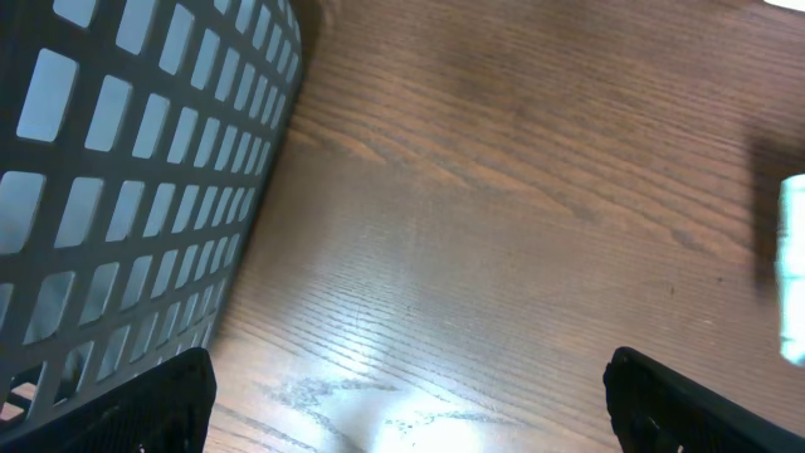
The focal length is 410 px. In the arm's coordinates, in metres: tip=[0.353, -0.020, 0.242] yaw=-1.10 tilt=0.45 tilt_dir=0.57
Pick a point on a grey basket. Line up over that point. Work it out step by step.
Grey basket: pixel (149, 87)
Spot straight below the gripper: (418, 265)
Offset right in the picture ≈ -0.104 m
Offset up in the picture ≈ 0.088 m
Picture right, in the arm's axes = (cos(yaw), sin(yaw)) = (cos(-1.10), sin(-1.10)) = (0.454, -0.891)
Picture up, in the arm's axes = (-sin(yaw), cos(yaw)) = (0.891, 0.454)
Move = offset right * picture right + offset up * picture up = -0.104 * (0.454, -0.891) + 0.088 * (0.891, 0.454) = (0.031, 0.133) m
New position = tip + move = (0.353, -0.020) + (0.031, 0.133) = (0.384, 0.113) m
Length of the move = sqrt(0.031^2 + 0.133^2) = 0.137 m
Lined up already (within 0.02 m)? 0.137 >= 0.02, so no
